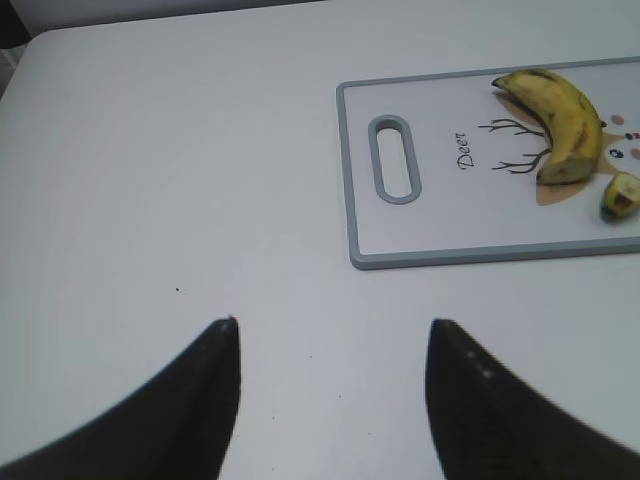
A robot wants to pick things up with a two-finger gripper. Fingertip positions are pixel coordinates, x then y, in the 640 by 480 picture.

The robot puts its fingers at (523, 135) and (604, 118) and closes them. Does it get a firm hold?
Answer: Yes

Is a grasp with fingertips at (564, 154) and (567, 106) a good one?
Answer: No

